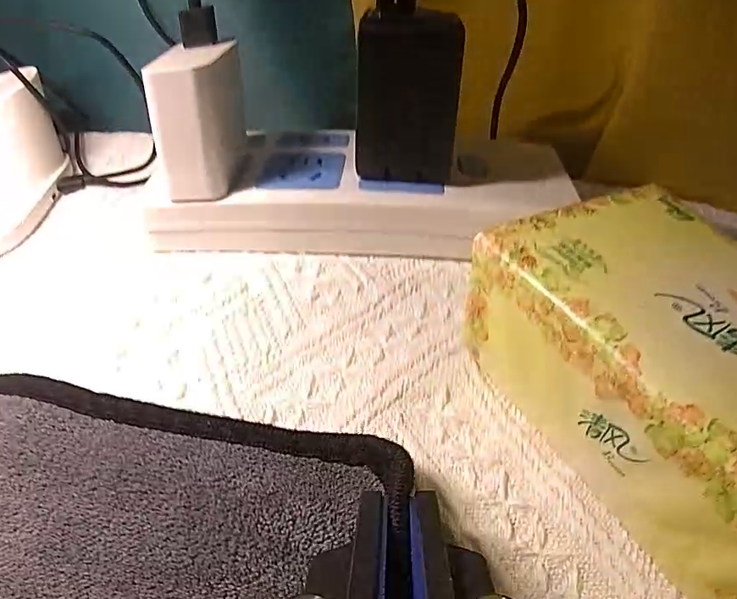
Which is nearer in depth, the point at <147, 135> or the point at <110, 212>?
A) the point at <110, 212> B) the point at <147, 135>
A

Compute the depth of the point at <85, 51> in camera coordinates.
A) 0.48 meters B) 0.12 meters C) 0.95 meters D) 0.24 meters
D

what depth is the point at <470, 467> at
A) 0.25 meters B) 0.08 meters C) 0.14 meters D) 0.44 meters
C

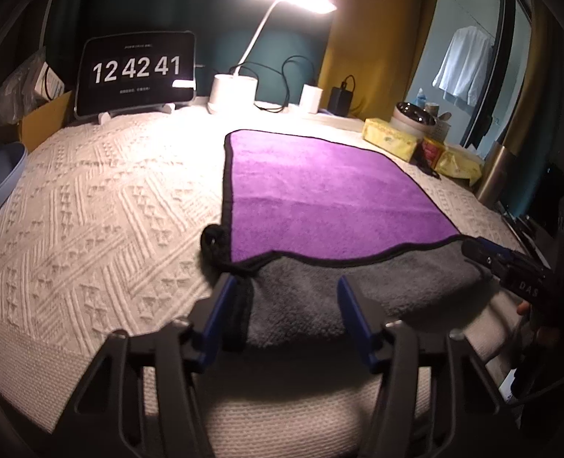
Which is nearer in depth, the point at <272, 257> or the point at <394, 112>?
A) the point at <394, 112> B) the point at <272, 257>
B

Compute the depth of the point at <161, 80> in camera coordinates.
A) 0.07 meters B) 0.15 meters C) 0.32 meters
C

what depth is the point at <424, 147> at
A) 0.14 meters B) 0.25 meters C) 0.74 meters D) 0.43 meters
D

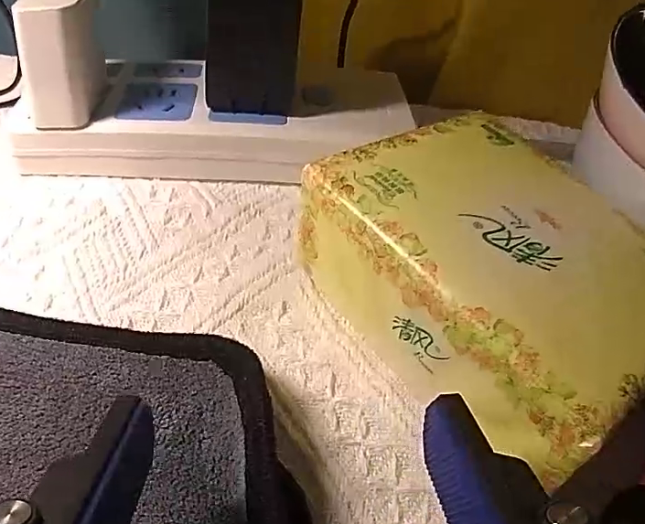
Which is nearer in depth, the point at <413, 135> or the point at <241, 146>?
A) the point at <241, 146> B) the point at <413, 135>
B

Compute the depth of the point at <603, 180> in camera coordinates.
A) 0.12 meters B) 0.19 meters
B

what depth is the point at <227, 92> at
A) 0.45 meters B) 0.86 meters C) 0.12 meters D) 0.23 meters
D

